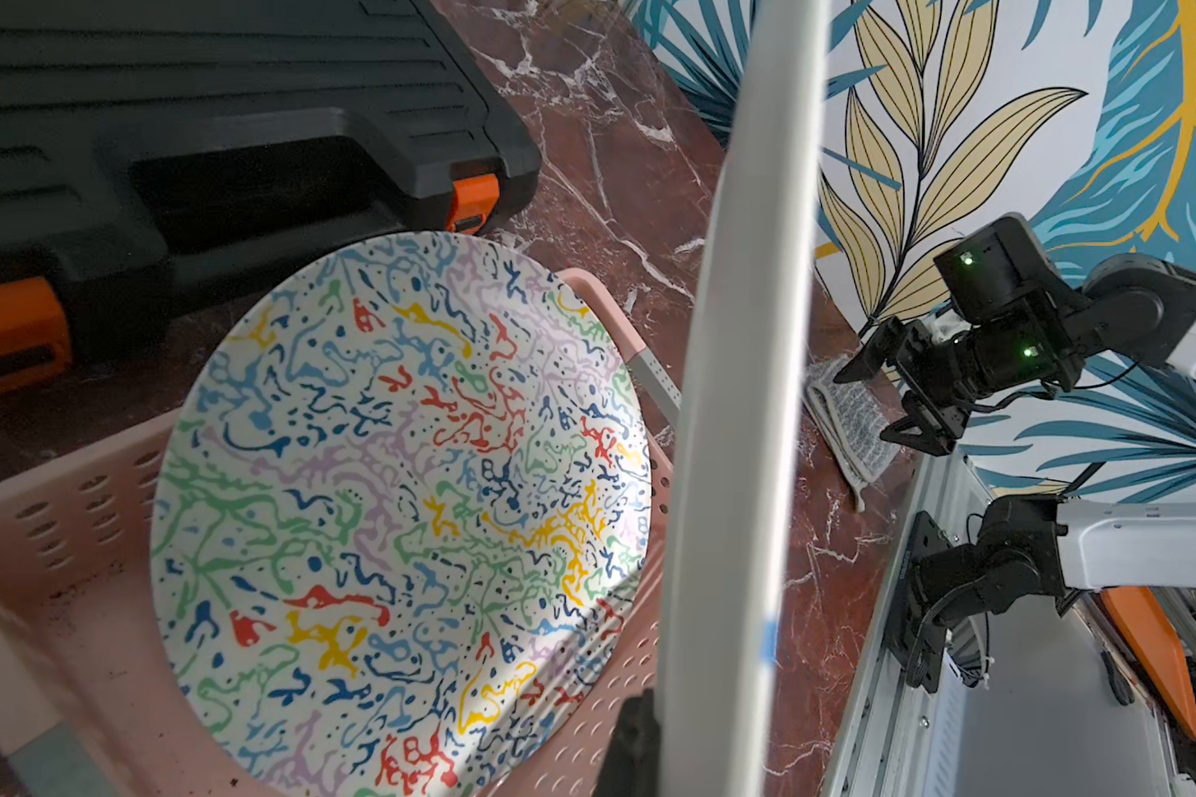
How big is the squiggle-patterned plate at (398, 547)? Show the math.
True size ≈ 24.6 cm
Opposite edges: (175, 429), (623, 615)
Size in the image = √((623 - 175)² + (615 - 429)²) = 485 px
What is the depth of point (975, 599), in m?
0.528
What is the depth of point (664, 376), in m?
0.365
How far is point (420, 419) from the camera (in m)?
0.264
